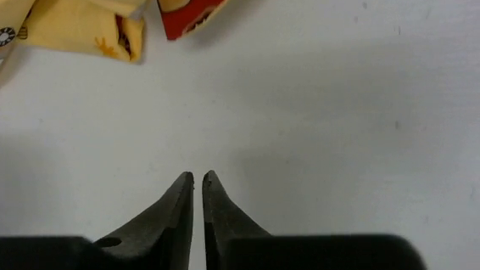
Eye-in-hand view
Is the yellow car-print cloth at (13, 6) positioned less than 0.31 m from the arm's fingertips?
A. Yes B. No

A. Yes

